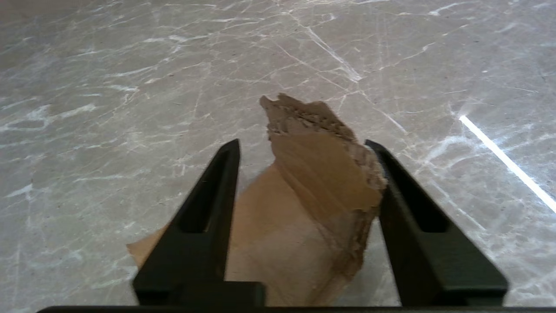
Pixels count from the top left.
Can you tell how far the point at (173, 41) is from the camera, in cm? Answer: Maybe 24.0 centimetres.
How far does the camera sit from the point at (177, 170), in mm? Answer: It's about 163 millimetres away.
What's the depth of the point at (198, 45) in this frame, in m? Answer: Estimated at 0.233 metres.
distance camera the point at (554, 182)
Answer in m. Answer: 0.141 metres.
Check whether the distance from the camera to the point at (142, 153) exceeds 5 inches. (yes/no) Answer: yes
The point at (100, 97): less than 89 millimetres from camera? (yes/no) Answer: no
